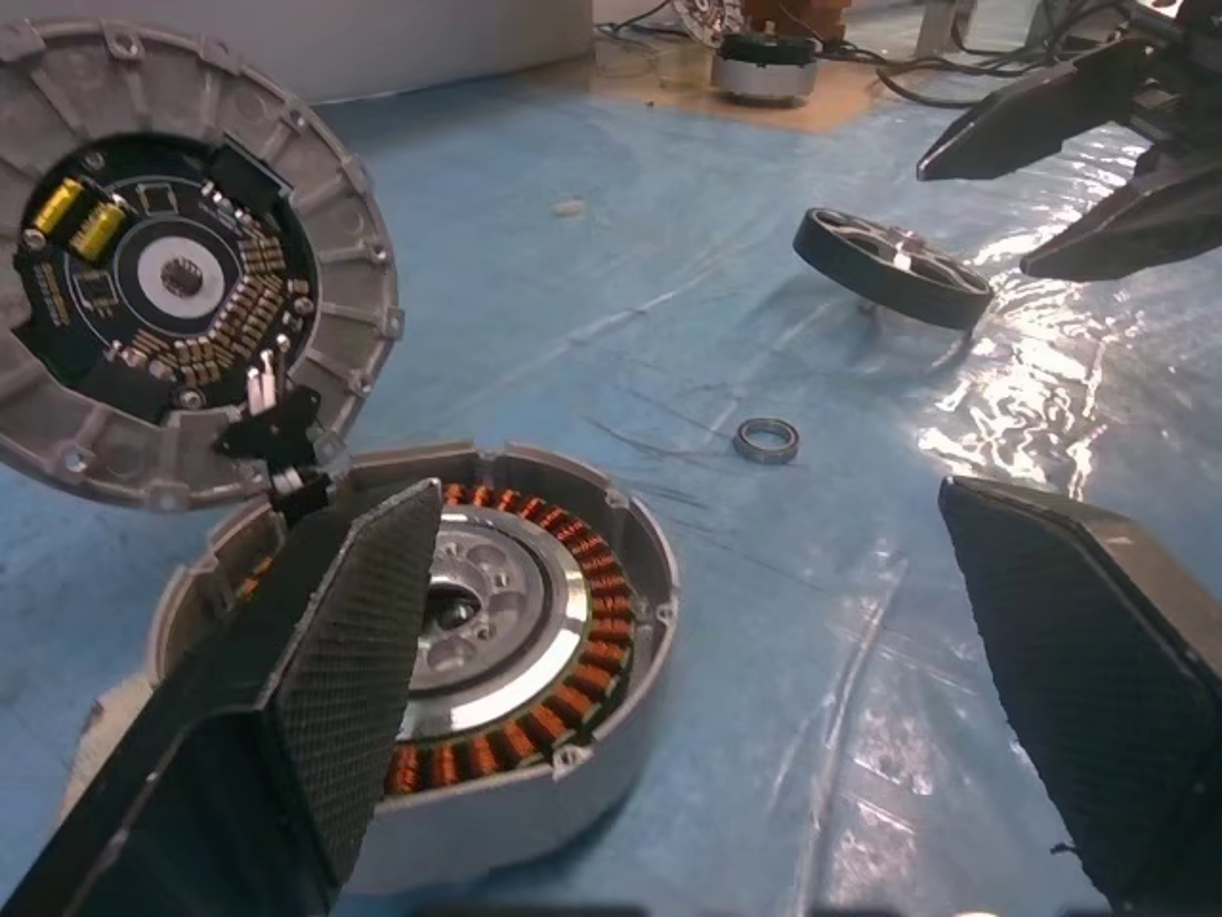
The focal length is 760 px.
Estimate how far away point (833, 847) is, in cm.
13.7
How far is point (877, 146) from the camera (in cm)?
55.3
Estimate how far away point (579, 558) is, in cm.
15.2
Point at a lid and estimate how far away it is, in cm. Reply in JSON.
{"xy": [193, 234], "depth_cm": 14.6}
